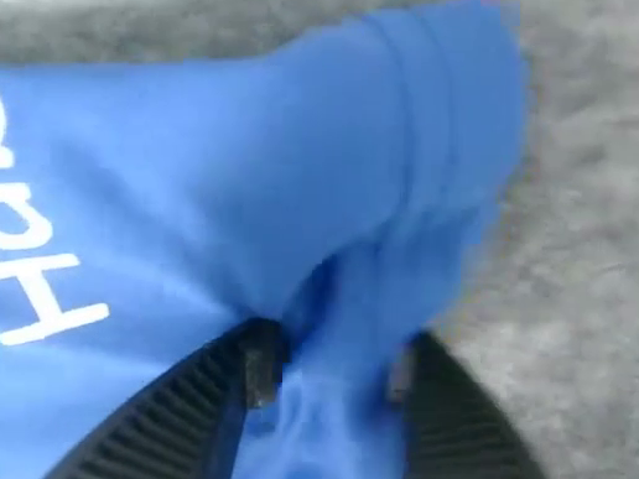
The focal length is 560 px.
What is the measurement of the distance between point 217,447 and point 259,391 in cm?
2.6

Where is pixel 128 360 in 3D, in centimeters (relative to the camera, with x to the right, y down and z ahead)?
(-4.5, 2.8, 13.0)

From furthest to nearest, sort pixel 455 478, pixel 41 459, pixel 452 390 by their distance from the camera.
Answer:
1. pixel 41 459
2. pixel 452 390
3. pixel 455 478

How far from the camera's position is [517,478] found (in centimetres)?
8.4

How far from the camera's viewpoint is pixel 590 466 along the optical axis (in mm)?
165

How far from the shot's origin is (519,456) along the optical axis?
0.088 m

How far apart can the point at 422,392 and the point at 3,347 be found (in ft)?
0.302

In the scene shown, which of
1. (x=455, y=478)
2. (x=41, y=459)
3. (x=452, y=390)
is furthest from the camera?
(x=41, y=459)

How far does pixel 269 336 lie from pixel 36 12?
0.081m

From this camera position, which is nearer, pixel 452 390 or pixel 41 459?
pixel 452 390

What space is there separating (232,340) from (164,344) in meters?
0.020

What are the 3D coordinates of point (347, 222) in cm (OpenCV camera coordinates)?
(0.6, -0.4, 12.0)

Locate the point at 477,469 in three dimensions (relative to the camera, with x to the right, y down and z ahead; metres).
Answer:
(0.024, 0.035, 0.086)

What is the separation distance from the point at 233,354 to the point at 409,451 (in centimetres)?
4.3

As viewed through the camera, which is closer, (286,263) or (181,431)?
(181,431)

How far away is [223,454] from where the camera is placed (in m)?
0.101

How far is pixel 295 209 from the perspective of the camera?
0.387 feet

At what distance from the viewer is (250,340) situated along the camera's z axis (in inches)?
4.75

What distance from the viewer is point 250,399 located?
120 mm

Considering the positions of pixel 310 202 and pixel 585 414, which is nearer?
pixel 310 202

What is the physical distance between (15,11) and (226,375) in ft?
0.272

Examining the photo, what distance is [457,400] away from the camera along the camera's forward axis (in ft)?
0.336

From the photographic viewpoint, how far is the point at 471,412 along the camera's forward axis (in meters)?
0.099
